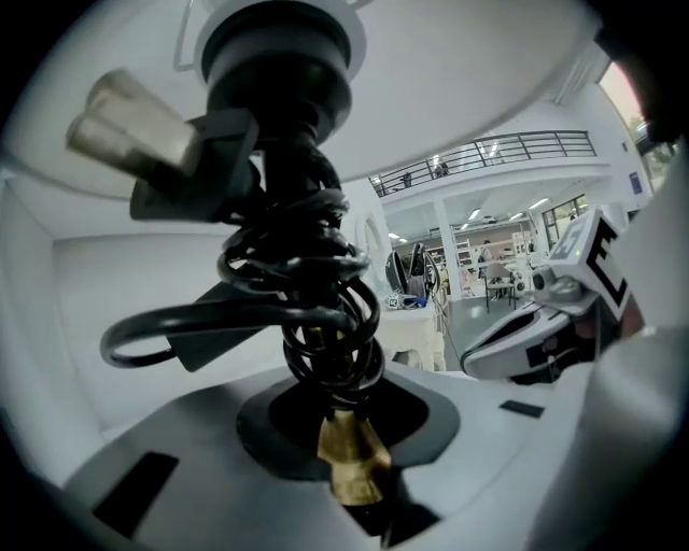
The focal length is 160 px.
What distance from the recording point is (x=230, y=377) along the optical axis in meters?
0.386

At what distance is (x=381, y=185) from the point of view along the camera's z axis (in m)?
4.373

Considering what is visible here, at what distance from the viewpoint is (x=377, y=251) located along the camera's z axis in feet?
5.647

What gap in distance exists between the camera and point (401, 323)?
0.988 m

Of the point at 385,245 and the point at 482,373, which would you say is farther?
the point at 385,245

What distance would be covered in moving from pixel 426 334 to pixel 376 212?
1.591 meters

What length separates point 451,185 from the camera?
10.365 ft

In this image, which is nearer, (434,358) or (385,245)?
(434,358)

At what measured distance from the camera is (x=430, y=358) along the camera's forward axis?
90.1 centimetres

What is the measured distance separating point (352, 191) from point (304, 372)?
1.608m

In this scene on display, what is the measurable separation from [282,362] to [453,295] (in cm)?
408.8

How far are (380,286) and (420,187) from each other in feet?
11.308

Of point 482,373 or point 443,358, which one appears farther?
point 443,358

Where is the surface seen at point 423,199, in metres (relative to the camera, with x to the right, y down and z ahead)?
(1.959, -1.908, 3.569)

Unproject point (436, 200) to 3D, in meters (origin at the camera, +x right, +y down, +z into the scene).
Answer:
(2.221, -1.834, 3.406)

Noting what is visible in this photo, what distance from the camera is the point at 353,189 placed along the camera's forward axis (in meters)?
1.461

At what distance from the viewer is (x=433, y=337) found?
1.003 metres

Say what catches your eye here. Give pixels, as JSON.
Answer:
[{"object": "brass stem", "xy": [350, 464]}]
